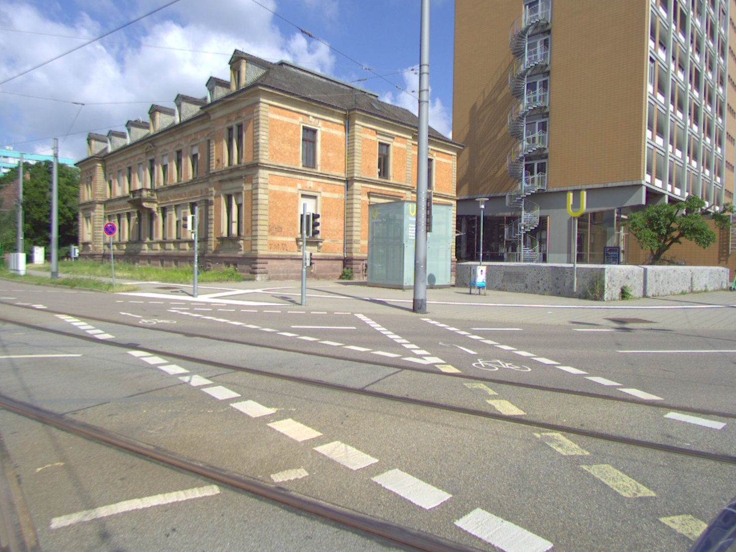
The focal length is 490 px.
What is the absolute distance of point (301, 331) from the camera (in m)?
10.1

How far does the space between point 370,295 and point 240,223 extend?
13.7 metres

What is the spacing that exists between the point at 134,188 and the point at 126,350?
122ft

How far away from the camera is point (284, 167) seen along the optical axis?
2891 centimetres

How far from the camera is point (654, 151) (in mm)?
41951

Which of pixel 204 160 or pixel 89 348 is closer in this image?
pixel 89 348

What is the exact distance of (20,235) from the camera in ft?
183

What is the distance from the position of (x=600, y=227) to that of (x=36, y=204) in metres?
61.7

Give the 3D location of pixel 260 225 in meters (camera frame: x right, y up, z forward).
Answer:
(-6.21, 2.80, 28.03)

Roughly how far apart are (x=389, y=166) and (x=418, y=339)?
26848mm

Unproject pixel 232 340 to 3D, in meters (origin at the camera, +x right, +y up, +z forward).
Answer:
(-2.35, -1.07, 8.42)

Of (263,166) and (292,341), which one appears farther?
(263,166)

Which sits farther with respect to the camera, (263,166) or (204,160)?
(204,160)

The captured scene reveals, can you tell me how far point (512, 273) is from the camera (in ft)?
79.1

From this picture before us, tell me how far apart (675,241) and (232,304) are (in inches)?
1556

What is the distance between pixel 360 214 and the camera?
32.8 m

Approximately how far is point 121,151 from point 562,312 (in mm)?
42767

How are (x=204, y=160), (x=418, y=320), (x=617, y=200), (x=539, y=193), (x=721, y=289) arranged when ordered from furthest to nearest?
(x=539, y=193) → (x=617, y=200) → (x=204, y=160) → (x=721, y=289) → (x=418, y=320)

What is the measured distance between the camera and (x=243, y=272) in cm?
2890

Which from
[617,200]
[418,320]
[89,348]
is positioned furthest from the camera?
[617,200]

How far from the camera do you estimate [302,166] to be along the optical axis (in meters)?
30.1

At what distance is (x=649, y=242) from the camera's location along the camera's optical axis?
43.0 meters

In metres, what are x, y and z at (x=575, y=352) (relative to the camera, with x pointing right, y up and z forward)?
(3.55, -1.26, 8.68)
